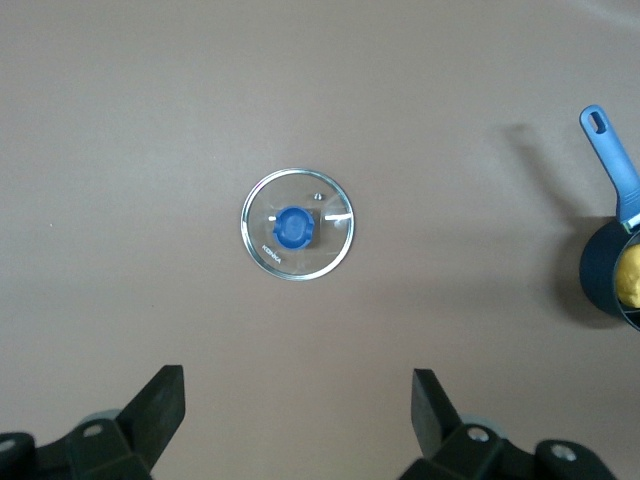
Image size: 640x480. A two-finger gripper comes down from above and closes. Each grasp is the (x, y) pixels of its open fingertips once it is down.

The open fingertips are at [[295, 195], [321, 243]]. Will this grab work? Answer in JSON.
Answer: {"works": true}

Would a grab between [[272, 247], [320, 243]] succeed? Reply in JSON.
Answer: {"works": true}

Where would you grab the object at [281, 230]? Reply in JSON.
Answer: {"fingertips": [[281, 202], [309, 250]]}

